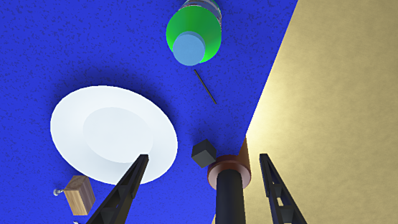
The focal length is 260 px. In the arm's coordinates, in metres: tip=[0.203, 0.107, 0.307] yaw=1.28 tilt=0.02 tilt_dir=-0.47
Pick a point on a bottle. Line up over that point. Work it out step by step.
Bottle: at (193, 28)
Going straight down, the gripper lands at: (215, 33)
Offset right in the image ≈ -0.017 m
Offset up in the image ≈ 0.040 m
Image right, in the arm's axes = (cos(yaw), sin(yaw)) = (cos(1.28), sin(1.28)) = (0.287, 0.958)
Image up, in the arm's axes = (-sin(yaw), cos(yaw)) = (-0.958, 0.287)
Move = offset right × image right + offset up × image up = -0.017 × (0.287, 0.958) + 0.040 × (-0.958, 0.287) = (-0.043, -0.005) m
New position = tip + move = (0.203, 0.107) + (-0.043, -0.005) = (0.160, 0.102) m
Length of the move = √((-0.043)² + (-0.005)²) = 0.043 m
Lined up before moving (within 0.02 m)? 0.043 ≥ 0.02, so no
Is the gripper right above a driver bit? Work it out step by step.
Driver bit: at (205, 86)
Going straight down, the gripper lands at: (215, 33)
Offset right in the image ≈ -0.018 m
Offset up in the image ≈ -0.088 m
Image right, in the arm's axes = (cos(yaw), sin(yaw)) = (cos(1.28), sin(1.28)) = (0.287, 0.958)
Image up, in the arm's axes = (-sin(yaw), cos(yaw)) = (-0.958, 0.287)
Move = offset right × image right + offset up × image up = -0.018 × (0.287, 0.958) + (-0.088) × (-0.958, 0.287) = (0.079, -0.042) m
New position = tip + move = (0.203, 0.107) + (0.079, -0.042) = (0.282, 0.065) m
Length of the move = √(0.079² + (-0.042)²) = 0.089 m
Lined up (within 0.02 m)? 0.089 ≥ 0.02, so no
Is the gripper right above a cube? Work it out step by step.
Cube: at (204, 154)
Going straight down, the gripper lands at: (215, 33)
Offset right in the image ≈ -0.022 m
Offset up in the image ≈ -0.209 m
Image right, in the arm's axes = (cos(yaw), sin(yaw)) = (cos(1.28), sin(1.28)) = (0.287, 0.958)
Image up, in the arm's axes = (-sin(yaw), cos(yaw)) = (-0.958, 0.287)
Move = offset right × image right + offset up × image up = -0.022 × (0.287, 0.958) + (-0.209) × (-0.958, 0.287) = (0.194, -0.081) m
New position = tip + move = (0.203, 0.107) + (0.194, -0.081) = (0.397, 0.026) m
Length of the move = √(0.194² + (-0.081)²) = 0.210 m
Lined up (within 0.02 m)? 0.210 ≥ 0.02, so no
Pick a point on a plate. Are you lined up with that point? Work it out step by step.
Plate: at (113, 133)
Going straight down, the gripper lands at: (215, 33)
Offset right in the image ≈ -0.191 m
Offset up in the image ≈ -0.185 m
Image right, in the arm's axes = (cos(yaw), sin(yaw)) = (cos(1.28), sin(1.28)) = (0.287, 0.958)
Image up, in the arm's axes = (-sin(yaw), cos(yaw)) = (-0.958, 0.287)
Move = offset right × image right + offset up × image up = -0.191 × (0.287, 0.958) + (-0.185) × (-0.958, 0.287) = (0.122, -0.236) m
New position = tip + move = (0.203, 0.107) + (0.122, -0.236) = (0.325, -0.129) m
Length of the move = √(0.122² + (-0.236)²) = 0.266 m
Lined up (within 0.02 m)? 0.266 ≥ 0.02, so no
